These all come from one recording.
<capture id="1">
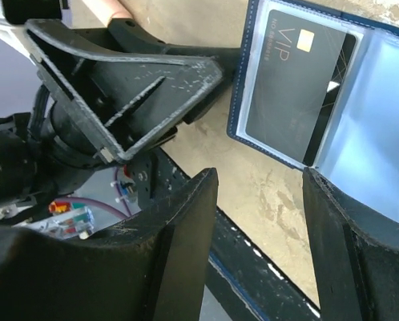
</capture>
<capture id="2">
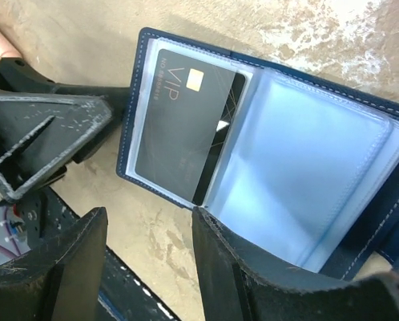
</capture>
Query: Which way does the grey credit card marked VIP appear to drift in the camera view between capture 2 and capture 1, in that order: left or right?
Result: right
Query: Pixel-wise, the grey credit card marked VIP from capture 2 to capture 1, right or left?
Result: right
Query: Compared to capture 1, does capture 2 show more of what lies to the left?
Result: no
